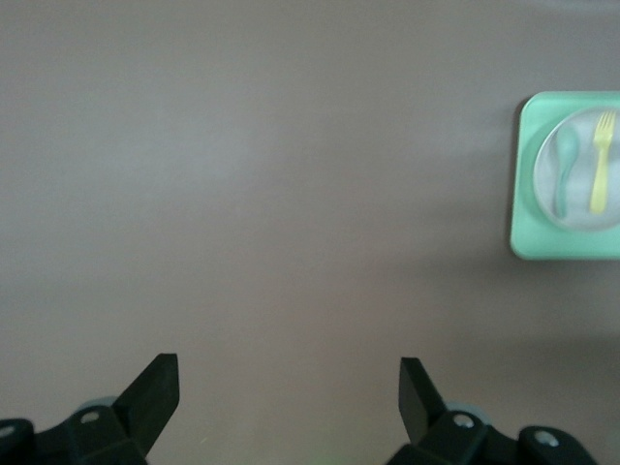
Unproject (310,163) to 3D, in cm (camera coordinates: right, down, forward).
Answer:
(-0.4, -11.9, 61.1)

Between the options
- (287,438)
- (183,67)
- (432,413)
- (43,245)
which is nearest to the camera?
(432,413)

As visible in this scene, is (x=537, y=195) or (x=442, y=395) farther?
(x=442, y=395)

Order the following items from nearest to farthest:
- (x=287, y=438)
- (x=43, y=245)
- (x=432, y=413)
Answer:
(x=432, y=413)
(x=43, y=245)
(x=287, y=438)

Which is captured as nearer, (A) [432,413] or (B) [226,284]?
(A) [432,413]

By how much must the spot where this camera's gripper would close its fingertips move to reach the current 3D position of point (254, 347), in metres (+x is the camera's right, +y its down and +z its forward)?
(-0.092, 0.131, 0.492)

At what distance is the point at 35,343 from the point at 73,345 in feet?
0.215

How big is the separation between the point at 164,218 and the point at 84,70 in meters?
0.261

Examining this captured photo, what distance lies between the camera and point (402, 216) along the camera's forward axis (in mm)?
626

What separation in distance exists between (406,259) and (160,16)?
0.551 metres

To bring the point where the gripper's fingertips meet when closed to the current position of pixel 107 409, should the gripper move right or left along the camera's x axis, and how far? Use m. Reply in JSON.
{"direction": "left", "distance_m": 0.051}

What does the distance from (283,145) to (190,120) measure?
154 mm

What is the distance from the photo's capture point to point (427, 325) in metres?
0.653

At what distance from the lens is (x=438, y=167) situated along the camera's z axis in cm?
61.5

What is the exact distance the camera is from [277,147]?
60.7cm

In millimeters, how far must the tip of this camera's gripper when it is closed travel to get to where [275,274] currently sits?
476

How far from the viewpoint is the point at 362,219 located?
24.62 inches

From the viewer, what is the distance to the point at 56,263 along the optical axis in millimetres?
632

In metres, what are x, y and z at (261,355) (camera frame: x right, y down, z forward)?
(-0.091, 0.208, 0.658)

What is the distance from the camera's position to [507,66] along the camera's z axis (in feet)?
1.945

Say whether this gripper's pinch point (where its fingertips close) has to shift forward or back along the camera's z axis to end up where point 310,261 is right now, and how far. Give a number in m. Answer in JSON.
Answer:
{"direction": "forward", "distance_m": 0.470}

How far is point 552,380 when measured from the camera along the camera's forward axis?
0.670 m

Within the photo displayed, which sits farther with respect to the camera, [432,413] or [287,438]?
[287,438]

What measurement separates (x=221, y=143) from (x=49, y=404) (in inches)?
22.03

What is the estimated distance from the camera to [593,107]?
1.953ft

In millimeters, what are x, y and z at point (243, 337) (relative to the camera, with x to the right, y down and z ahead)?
(-121, 176, 653)

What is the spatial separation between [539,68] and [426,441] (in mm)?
676
